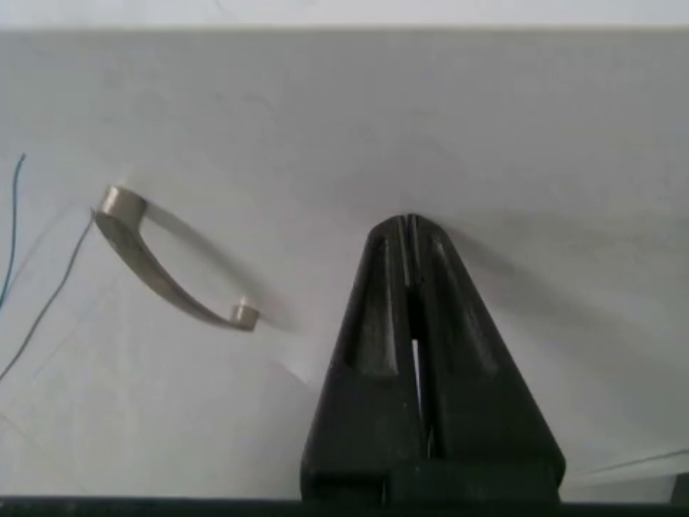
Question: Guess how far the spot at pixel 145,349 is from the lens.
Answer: That's 1.034 m.

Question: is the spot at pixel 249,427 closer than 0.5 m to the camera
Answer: no

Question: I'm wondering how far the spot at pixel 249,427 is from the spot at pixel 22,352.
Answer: approx 0.625 m

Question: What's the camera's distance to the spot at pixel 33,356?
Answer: Maybe 1.117 m.

